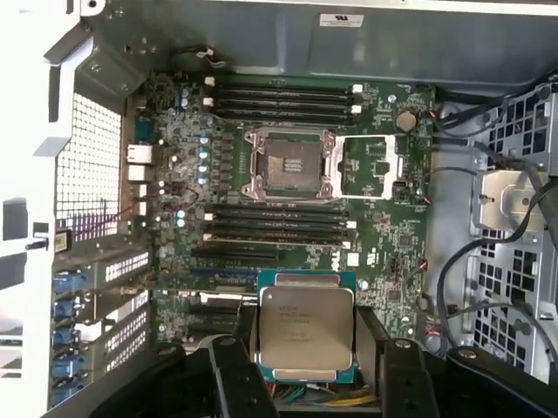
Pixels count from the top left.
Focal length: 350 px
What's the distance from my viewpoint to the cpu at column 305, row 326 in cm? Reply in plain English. 15.8 cm or so.
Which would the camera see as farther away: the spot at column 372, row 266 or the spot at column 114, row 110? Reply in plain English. That's the spot at column 372, row 266.
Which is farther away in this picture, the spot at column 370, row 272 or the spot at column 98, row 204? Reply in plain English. The spot at column 370, row 272 is the more distant one.
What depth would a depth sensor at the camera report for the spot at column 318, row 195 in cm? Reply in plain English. The camera is 35.8 cm from the spot at column 318, row 195.
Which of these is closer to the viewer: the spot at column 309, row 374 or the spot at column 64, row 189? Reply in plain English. The nearer one is the spot at column 309, row 374.
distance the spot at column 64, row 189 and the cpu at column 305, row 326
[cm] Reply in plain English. I get 19.8 cm.
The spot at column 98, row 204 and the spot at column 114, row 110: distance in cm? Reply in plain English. 8.7 cm or so.
